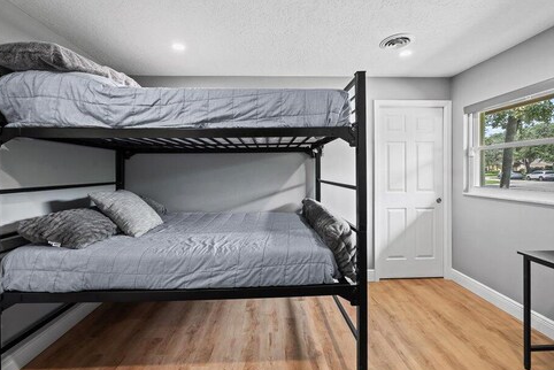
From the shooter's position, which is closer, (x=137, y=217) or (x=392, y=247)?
(x=137, y=217)

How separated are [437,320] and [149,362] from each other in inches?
84.8

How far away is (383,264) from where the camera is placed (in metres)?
3.12

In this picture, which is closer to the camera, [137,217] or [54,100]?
[54,100]

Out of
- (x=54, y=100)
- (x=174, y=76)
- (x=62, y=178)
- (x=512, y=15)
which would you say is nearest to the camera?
(x=54, y=100)

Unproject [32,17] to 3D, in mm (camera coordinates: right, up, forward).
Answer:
(-1650, 1136, 1814)

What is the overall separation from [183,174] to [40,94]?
163 centimetres

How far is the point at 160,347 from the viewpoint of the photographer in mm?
1970

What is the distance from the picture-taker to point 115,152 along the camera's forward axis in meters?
2.88

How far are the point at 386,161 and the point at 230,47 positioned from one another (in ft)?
6.62

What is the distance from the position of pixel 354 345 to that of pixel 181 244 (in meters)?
1.36

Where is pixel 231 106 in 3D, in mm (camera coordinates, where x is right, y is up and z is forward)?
(-253, 444, 1518)

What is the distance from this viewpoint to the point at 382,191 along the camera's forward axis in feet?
10.1

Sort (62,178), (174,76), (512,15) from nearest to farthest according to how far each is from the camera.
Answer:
(512,15) < (62,178) < (174,76)

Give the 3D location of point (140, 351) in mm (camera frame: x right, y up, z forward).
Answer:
(-917, -1109, 1930)

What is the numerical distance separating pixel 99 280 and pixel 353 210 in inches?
95.7

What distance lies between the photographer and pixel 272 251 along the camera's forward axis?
1.56 m

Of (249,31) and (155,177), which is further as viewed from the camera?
(155,177)

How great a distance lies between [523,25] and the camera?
1909 mm

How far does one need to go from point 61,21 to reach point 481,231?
389 cm

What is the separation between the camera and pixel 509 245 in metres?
2.38

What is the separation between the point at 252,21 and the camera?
6.02 ft

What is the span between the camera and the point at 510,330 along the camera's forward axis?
214cm
